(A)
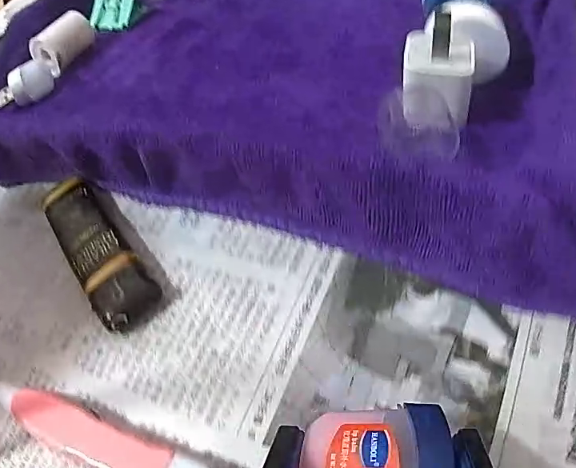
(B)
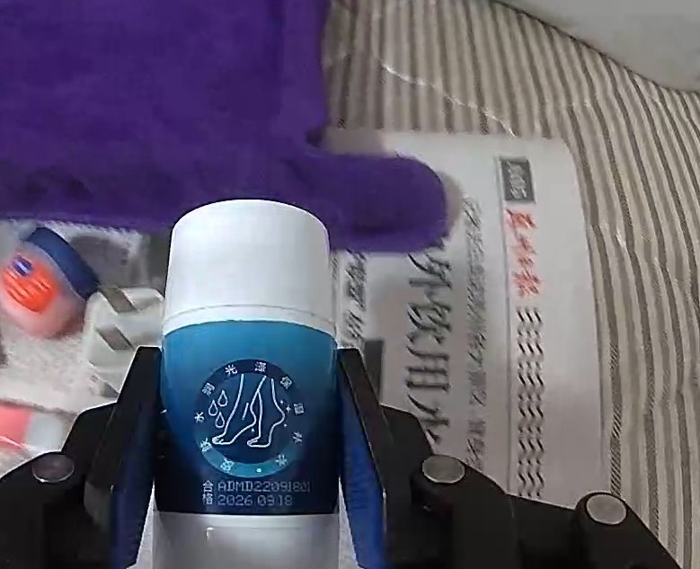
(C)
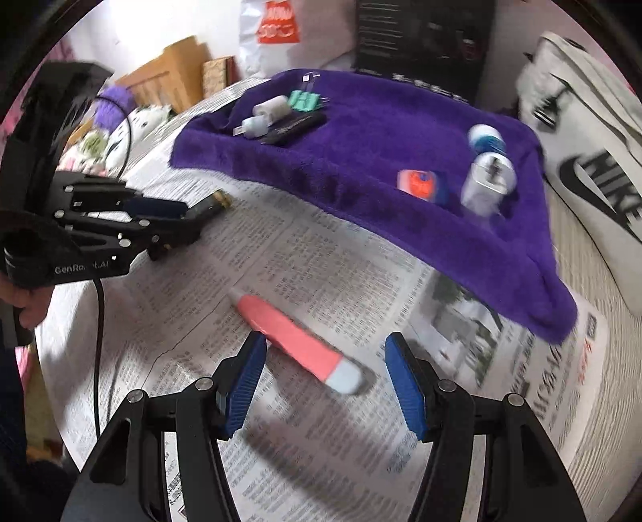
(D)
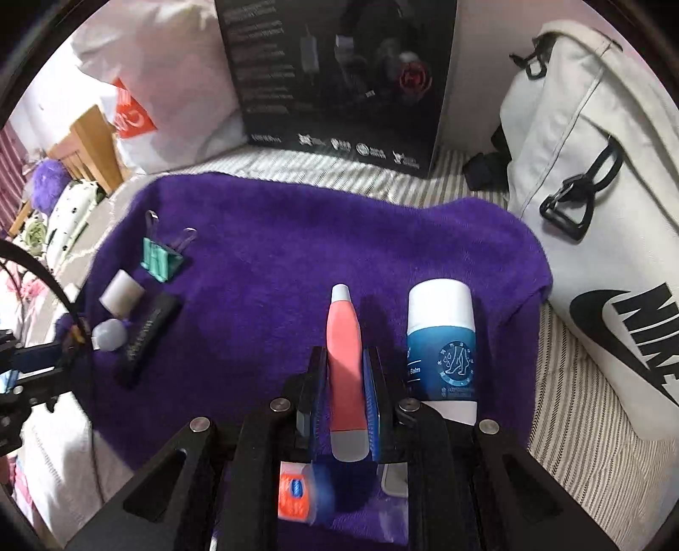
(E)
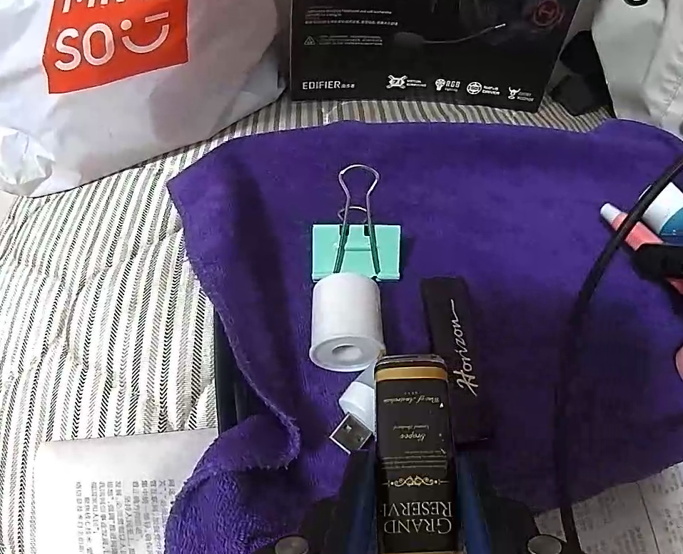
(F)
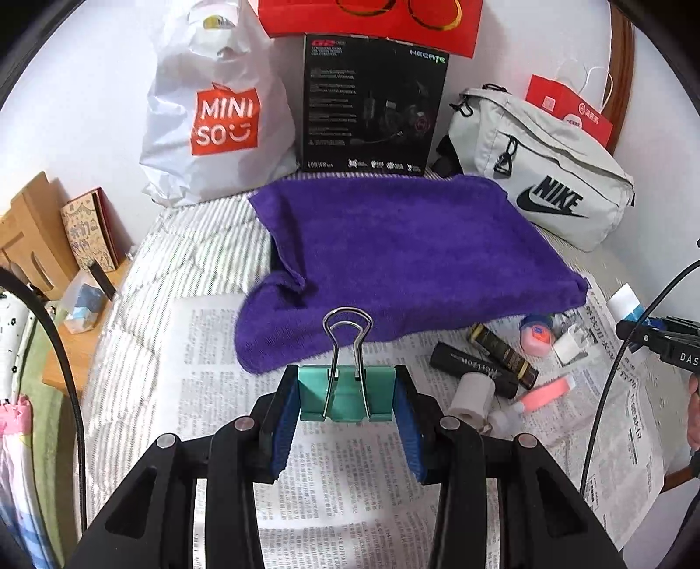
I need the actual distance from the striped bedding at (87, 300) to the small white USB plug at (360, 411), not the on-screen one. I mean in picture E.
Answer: Somewhere around 0.166 m.
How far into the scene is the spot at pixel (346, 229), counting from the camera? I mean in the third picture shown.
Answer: Somewhere near 0.165 m.
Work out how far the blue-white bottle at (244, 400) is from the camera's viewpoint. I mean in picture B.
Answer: That's 0.095 m.
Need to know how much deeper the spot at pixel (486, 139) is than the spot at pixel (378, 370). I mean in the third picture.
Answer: I'd say 0.043 m.
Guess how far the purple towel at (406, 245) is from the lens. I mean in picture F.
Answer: Estimated at 0.286 m.
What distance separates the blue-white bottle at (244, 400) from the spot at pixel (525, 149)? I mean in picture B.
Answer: Around 0.173 m, point to point.
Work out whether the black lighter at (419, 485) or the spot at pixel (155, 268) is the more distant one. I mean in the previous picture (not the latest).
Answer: the spot at pixel (155, 268)
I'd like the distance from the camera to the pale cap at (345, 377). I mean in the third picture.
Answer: The depth is 0.109 m.
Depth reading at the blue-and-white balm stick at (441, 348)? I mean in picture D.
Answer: I'd estimate 0.109 m.
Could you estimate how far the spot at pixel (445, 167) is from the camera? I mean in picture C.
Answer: The spot at pixel (445, 167) sits about 0.189 m away.
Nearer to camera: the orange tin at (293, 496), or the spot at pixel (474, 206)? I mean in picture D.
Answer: Closer: the orange tin at (293, 496)
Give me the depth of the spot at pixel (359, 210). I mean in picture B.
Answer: The camera is 0.187 m from the spot at pixel (359, 210).
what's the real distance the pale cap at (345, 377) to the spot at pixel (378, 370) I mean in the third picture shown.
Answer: Straight line: 0.021 m.
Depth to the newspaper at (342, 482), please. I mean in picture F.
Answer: Its depth is about 0.143 m.
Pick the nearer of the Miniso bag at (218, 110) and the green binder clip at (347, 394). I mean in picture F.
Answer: The green binder clip, it seems.
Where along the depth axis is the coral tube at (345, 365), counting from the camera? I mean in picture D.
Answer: 0.115 m.
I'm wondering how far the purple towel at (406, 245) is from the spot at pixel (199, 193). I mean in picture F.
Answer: ~0.291 m
